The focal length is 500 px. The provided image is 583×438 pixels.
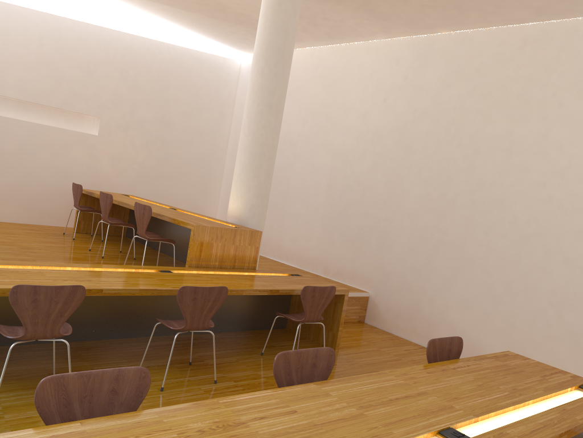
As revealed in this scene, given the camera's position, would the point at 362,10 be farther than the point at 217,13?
No

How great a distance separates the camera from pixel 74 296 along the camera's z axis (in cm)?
283

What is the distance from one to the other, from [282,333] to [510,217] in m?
2.51

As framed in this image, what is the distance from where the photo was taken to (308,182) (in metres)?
7.17

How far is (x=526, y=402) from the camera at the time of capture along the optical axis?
7.98ft

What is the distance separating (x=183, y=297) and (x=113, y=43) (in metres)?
5.41

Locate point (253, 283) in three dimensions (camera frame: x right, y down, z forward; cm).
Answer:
(-32, 54, 424)

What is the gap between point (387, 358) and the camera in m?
4.83

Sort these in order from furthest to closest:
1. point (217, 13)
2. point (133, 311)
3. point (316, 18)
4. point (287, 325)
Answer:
point (217, 13)
point (316, 18)
point (287, 325)
point (133, 311)

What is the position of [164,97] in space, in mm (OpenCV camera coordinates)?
(-2003, -1904, 7947)

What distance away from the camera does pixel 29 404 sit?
2.82 meters

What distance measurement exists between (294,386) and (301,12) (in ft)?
16.4

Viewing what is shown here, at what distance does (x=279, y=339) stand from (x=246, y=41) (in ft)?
16.1

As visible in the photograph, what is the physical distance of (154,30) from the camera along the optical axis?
781cm

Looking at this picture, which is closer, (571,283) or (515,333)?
(571,283)

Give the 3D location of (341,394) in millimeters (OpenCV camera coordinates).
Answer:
(210, 738, 2128)

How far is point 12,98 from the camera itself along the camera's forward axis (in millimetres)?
6754

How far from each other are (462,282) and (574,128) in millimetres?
1799

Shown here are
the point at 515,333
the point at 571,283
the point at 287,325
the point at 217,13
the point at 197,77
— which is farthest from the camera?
the point at 197,77

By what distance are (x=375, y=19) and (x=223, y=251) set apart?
10.4ft

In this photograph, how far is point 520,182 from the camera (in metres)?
4.88

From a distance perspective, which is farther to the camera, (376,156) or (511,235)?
(376,156)

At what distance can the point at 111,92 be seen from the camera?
7.41 metres
